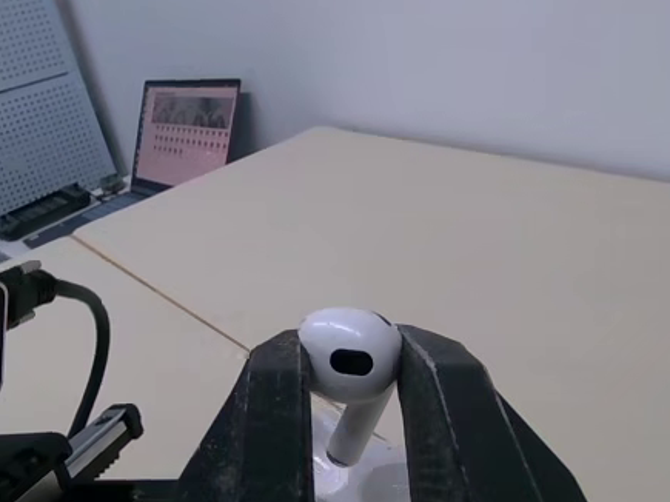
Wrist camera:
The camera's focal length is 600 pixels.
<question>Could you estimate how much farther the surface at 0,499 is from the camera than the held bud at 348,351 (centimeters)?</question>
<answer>~3 centimeters</answer>
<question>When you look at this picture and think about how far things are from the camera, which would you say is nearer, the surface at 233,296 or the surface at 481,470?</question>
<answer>The surface at 481,470</answer>
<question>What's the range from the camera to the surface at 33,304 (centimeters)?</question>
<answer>~18 centimeters</answer>
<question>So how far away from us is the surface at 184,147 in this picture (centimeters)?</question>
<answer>~103 centimeters</answer>
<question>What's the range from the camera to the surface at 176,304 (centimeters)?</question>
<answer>~52 centimeters</answer>
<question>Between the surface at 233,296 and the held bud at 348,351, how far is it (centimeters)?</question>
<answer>~43 centimeters</answer>
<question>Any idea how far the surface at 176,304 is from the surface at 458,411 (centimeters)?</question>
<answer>~47 centimeters</answer>
